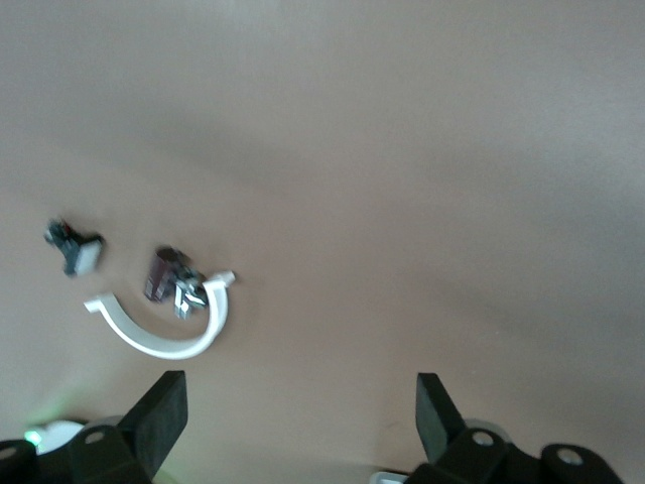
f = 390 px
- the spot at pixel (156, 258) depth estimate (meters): 0.426
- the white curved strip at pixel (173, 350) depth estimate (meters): 0.483
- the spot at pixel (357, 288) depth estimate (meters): 0.420
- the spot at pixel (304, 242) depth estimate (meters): 0.410
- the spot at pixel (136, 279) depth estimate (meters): 0.473
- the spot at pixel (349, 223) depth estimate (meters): 0.393
